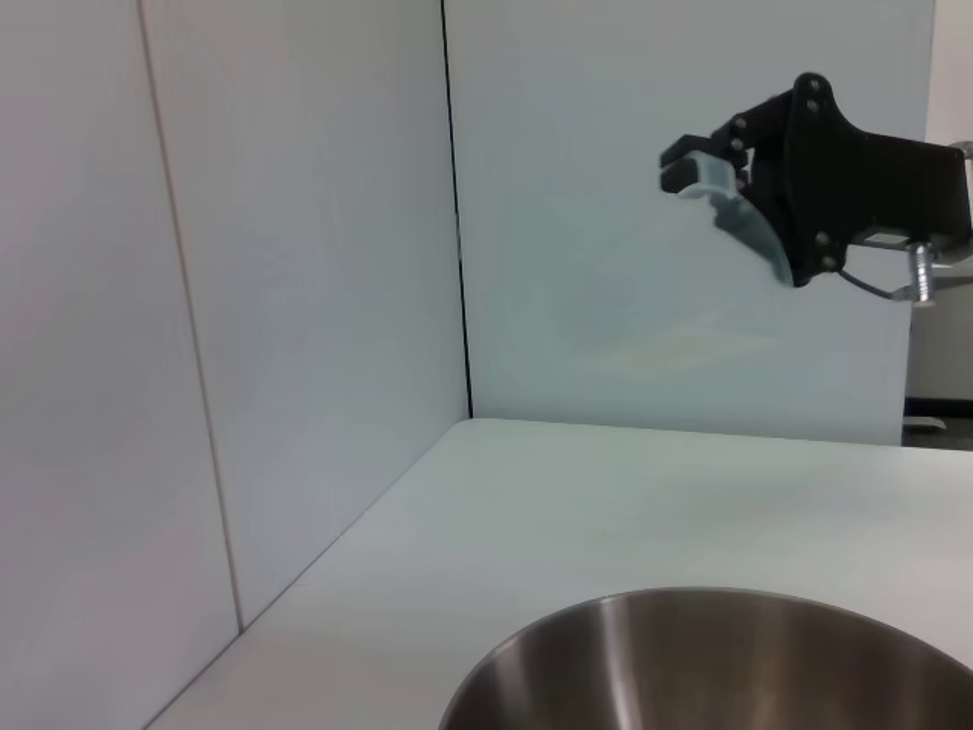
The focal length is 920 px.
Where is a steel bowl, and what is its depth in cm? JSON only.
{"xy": [674, 657], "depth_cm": 41.9}
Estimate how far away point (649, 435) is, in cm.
84.1
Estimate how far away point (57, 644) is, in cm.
43.7
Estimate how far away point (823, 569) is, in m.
0.608
